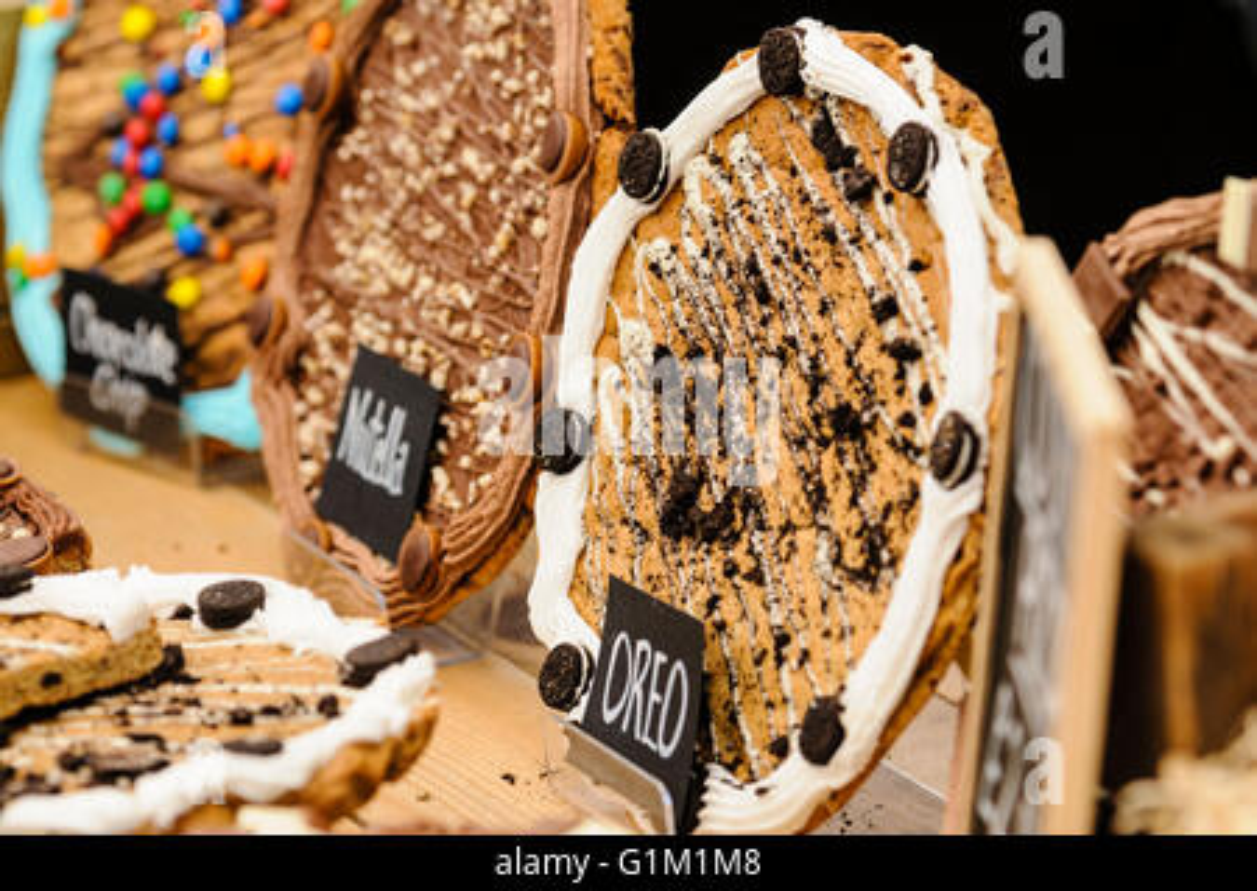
Taking depth into account, what's the distance between the sign reading chocolate chip located at (121, 358) and the oreo cookie piece located at (378, 657)?
Options: 18.9 in | 33.8 in
-> 18.9 in
Give me the depth of the clear plastic stand located at (367, 599).
Options: 19.9 in | 4.3 in | 9.3 in | 42.6 in
-> 42.6 in
How long is the giant oreo cookie pizza located at (822, 395) physically?
Options: 11.3 in | 21.5 in | 41.0 in | 5.9 in
-> 11.3 in
